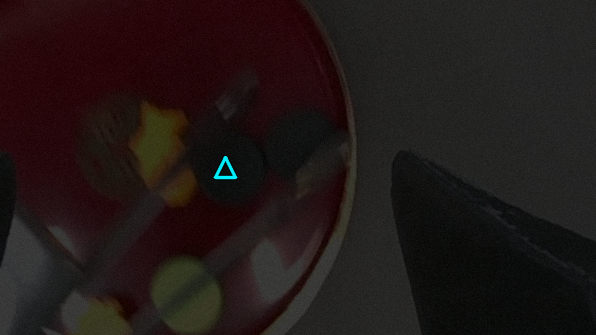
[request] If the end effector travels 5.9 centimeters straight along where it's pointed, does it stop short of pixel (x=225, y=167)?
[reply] Yes.
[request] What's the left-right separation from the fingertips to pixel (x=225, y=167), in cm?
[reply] Right by 1.0 centimeters.
